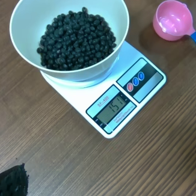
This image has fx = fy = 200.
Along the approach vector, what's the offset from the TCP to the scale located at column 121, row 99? about 0.230m
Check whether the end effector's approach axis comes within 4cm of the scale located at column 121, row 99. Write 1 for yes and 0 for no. 0
